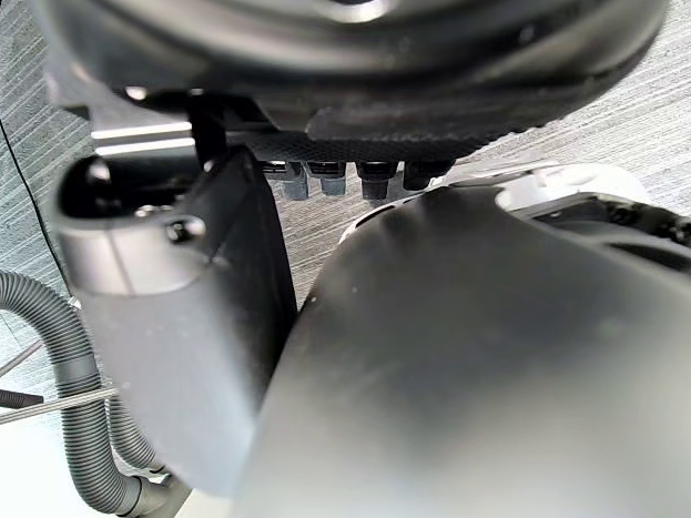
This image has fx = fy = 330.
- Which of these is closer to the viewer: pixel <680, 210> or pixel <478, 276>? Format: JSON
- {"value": "pixel <478, 276>"}
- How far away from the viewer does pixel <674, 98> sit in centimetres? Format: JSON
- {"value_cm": 52.5}
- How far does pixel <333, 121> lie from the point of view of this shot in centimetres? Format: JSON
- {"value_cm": 5.5}
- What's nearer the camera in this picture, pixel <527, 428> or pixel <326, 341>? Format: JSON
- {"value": "pixel <527, 428>"}
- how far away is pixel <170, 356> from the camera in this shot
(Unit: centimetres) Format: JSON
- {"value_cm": 5.4}
